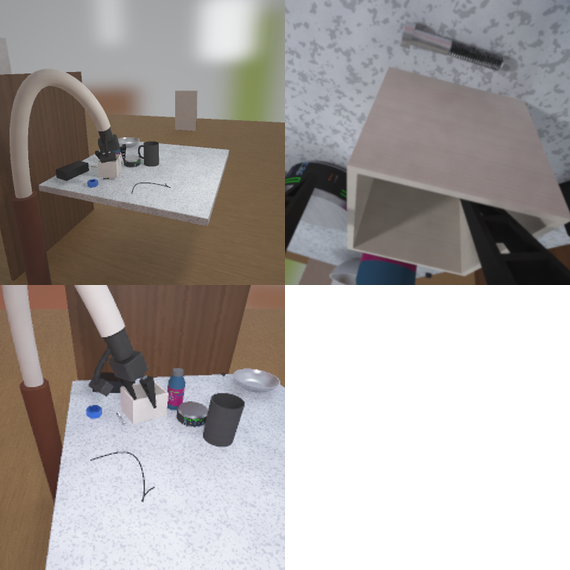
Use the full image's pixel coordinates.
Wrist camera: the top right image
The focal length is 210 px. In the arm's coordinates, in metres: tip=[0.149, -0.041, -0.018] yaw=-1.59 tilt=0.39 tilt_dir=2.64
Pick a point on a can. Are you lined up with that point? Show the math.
Can: pixel (324, 195)
Spot straight below the gripper: (398, 123)
Error right in the picture: about -0.063 m
Error up in the picture: about -0.068 m
Picture right, in the arm's axes = (cos(yaw), sin(yaw)) = (cos(-1.59), sin(-1.59)) = (-0.019, -1.000)
Picture up, in the arm's axes = (-sin(yaw), cos(yaw)) = (1.000, -0.019)
Move = error right * picture right + error up * picture up = -0.063 * (-0.019, -1.000) + (-0.068) * (1.000, -0.019) = (-0.067, 0.064) m
Goal = tip + move = (0.149, -0.041) + (-0.067, 0.064) = (0.082, 0.023) m
Length of the move = sqrt((-0.067)^2 + 0.064^2) = 0.093 m
Lined up (within 0.02 m)? 0.093 >= 0.02, so no
